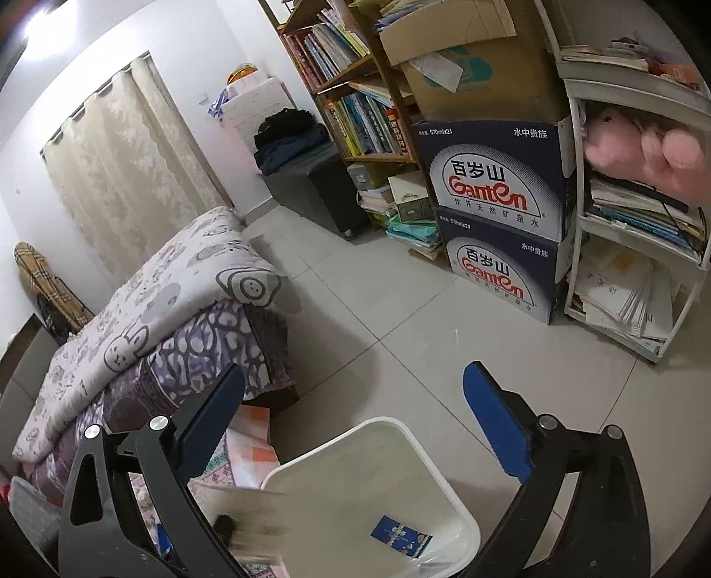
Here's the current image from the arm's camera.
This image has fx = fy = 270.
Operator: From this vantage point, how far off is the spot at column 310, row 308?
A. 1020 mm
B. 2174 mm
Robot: A
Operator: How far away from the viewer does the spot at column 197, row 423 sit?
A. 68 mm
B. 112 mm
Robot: A
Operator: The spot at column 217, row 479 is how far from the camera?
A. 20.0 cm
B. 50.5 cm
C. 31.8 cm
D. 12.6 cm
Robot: C
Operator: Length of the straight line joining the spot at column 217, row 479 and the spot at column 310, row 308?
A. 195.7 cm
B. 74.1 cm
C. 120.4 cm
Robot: B
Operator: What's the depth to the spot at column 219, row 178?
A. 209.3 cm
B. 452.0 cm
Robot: A
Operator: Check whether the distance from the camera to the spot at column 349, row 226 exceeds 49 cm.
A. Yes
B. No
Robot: A
